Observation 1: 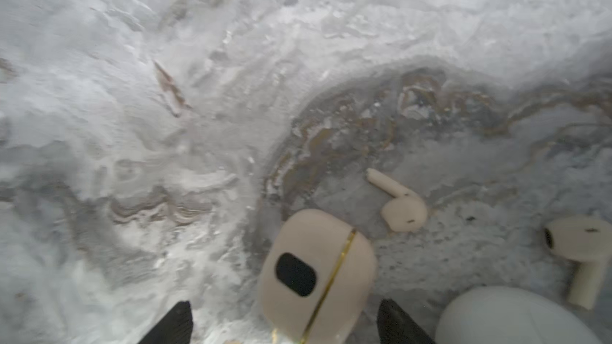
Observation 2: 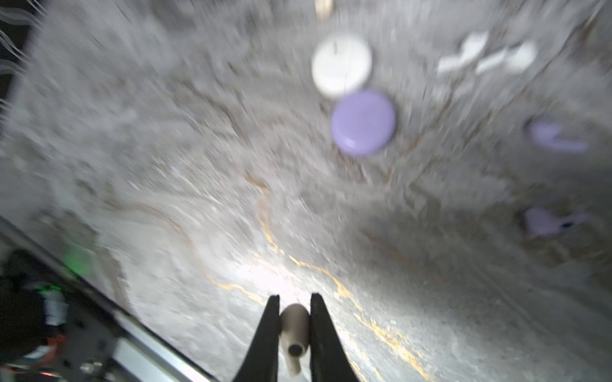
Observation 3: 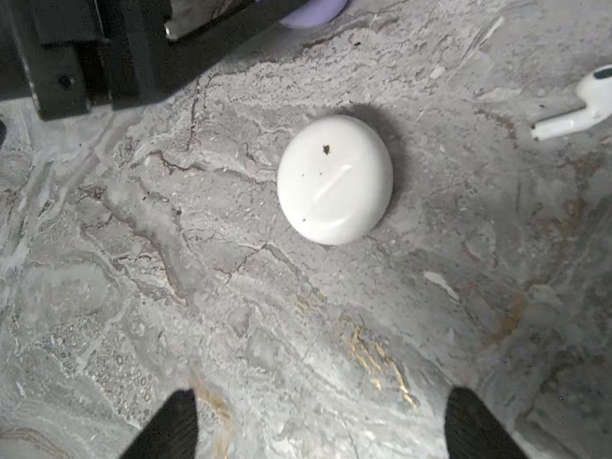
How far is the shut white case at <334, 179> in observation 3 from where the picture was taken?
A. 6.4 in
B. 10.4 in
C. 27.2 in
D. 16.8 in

A.

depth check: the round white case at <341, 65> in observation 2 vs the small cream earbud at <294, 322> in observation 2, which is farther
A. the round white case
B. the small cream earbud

A.

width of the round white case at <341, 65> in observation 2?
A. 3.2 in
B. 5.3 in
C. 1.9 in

C.

